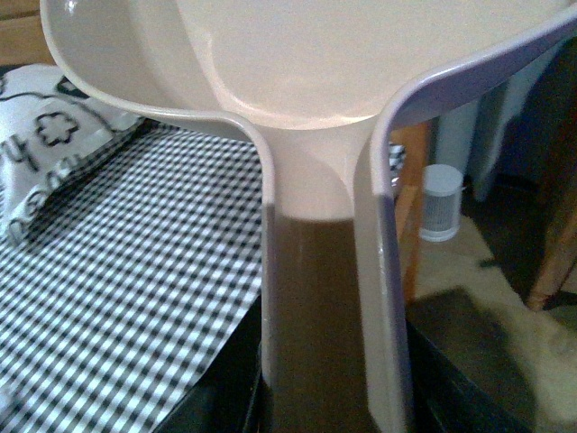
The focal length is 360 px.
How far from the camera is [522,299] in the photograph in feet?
3.558

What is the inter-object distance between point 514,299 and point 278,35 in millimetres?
1202

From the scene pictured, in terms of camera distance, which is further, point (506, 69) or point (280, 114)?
point (280, 114)

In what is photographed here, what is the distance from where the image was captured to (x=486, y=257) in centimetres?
123.6

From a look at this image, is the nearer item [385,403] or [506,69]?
[385,403]

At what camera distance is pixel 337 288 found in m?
0.093

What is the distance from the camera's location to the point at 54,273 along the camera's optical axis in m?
0.492

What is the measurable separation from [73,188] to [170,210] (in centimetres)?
25.2

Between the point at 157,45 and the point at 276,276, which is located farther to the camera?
the point at 157,45

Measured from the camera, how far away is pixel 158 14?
0.186 metres

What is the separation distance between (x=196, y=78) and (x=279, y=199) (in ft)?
0.411

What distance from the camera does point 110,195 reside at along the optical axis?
602 millimetres

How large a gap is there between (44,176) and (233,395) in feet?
2.027

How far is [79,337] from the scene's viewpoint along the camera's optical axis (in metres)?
0.397

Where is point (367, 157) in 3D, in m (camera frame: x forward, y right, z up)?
(0.083, 0.018, 0.015)

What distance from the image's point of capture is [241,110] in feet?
0.576

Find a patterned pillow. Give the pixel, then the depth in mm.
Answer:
(44, 153), 563 mm

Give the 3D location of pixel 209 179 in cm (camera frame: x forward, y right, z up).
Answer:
(55.9, -12.2, 6.6)

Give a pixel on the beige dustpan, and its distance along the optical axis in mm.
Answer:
[297, 63], 171 mm
